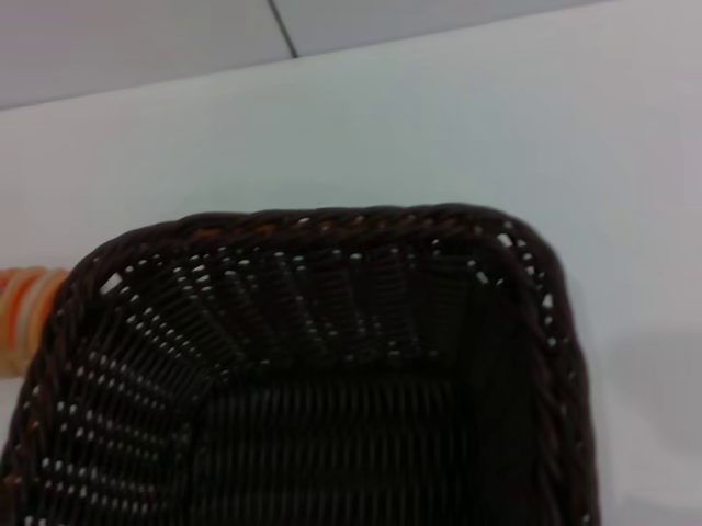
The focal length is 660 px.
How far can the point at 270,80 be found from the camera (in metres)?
0.471

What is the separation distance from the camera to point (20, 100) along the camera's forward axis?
20.72 inches

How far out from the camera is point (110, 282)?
289 mm

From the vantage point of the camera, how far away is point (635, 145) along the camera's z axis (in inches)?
14.32

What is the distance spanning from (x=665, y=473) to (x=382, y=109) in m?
0.265

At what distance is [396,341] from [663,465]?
12.6cm

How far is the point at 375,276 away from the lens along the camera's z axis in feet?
0.932

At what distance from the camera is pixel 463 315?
0.293 metres

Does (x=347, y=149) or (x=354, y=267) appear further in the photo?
(x=347, y=149)

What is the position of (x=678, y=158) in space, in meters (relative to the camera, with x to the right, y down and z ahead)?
(0.168, -0.056, 0.353)

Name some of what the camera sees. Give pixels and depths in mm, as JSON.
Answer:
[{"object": "bread", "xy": [19, 318], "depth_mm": 354}]

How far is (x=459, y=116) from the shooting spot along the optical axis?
0.407 m

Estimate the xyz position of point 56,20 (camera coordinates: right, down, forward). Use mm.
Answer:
(-206, -167, 458)

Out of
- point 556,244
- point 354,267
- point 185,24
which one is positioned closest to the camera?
point 354,267

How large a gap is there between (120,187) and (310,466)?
0.244 meters

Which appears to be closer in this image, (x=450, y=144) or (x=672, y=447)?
(x=672, y=447)

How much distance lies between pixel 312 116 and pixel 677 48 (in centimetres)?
22.4

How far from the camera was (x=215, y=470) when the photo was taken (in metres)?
0.329
